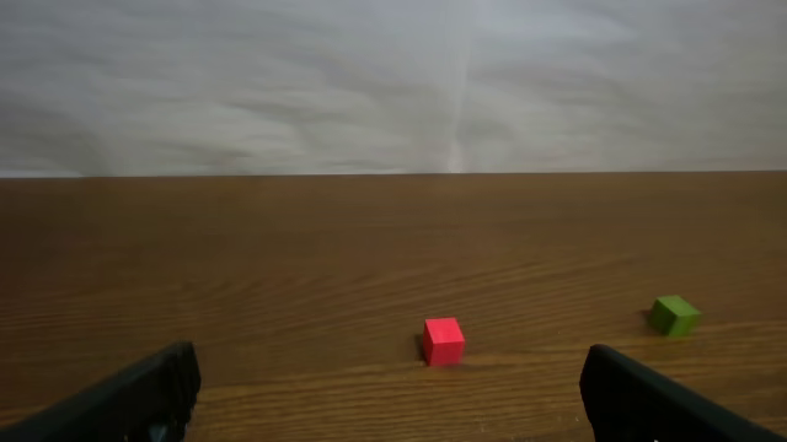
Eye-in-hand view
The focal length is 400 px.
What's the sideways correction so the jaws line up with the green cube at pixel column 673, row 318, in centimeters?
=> right 25.8
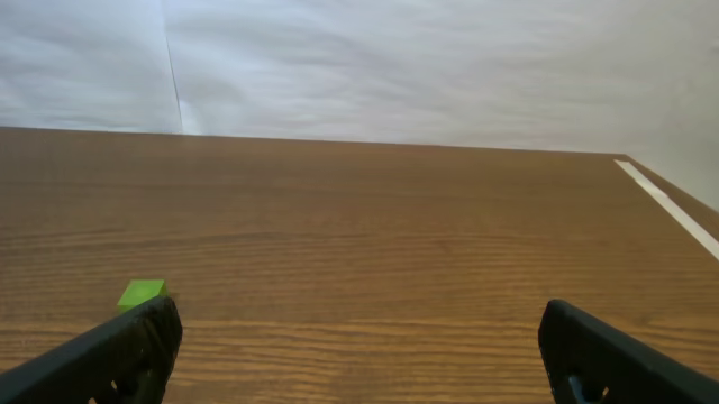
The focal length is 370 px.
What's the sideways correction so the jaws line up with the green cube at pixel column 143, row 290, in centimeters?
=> left 18.0
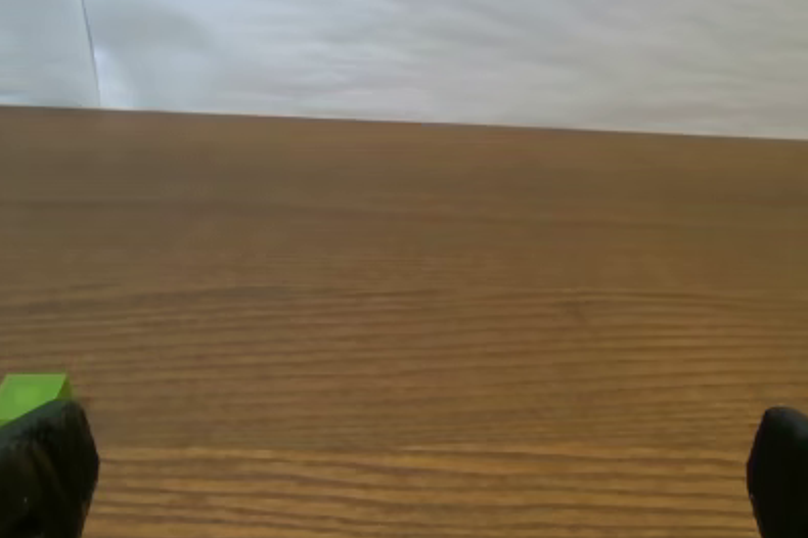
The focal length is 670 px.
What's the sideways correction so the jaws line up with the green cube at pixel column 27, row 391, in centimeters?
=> left 18.0
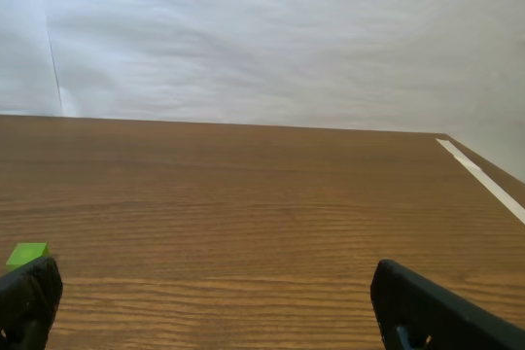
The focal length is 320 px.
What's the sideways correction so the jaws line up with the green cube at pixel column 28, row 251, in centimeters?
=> left 18.0
